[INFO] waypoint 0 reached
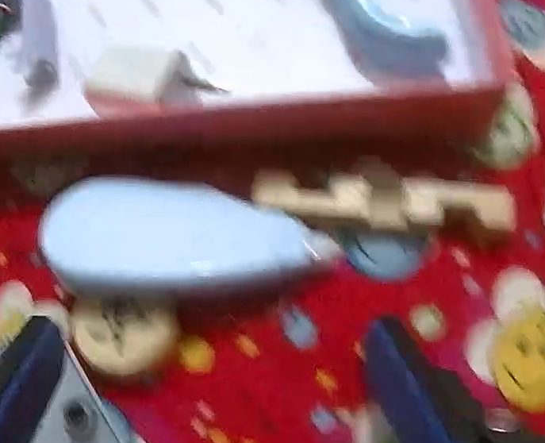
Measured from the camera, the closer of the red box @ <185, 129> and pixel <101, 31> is the red box @ <185, 129>.
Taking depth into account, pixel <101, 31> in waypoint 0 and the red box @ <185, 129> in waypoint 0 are 4 inches apart.
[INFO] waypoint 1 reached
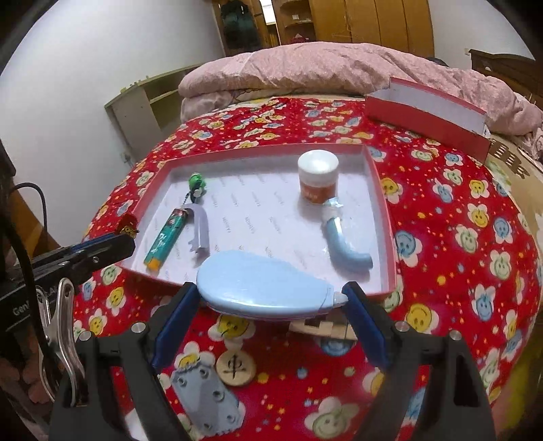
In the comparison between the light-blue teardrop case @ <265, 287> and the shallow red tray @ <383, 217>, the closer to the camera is the light-blue teardrop case.
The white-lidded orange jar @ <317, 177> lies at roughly 7 inches from the camera.
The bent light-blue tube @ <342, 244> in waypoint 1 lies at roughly 7 inches from the camera.
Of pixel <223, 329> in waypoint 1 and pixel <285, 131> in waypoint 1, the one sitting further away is pixel <285, 131> in waypoint 1.
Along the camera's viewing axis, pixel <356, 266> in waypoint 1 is 6 inches out.
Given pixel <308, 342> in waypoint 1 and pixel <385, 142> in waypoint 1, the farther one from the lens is pixel <385, 142> in waypoint 1.
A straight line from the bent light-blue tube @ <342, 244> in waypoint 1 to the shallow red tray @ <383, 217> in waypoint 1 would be 2 inches long.
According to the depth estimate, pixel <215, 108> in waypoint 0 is 5 inches from the camera.
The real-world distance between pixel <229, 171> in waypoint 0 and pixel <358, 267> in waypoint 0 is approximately 2 inches.
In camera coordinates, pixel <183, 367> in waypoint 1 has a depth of 5 inches.
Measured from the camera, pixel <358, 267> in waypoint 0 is 6 inches away.
